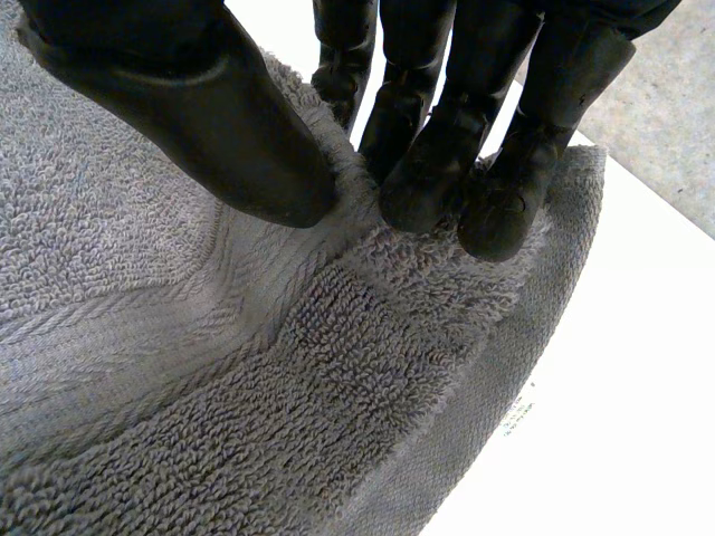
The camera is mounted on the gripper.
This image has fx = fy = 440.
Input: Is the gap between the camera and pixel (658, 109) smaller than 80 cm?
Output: yes
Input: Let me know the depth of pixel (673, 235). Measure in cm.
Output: 45.2 cm
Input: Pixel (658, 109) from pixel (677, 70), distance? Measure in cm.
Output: 4.2 cm
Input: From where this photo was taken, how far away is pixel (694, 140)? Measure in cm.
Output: 48.7 cm
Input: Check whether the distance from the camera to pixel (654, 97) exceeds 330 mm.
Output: yes
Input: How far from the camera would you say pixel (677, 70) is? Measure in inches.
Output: 18.8 in
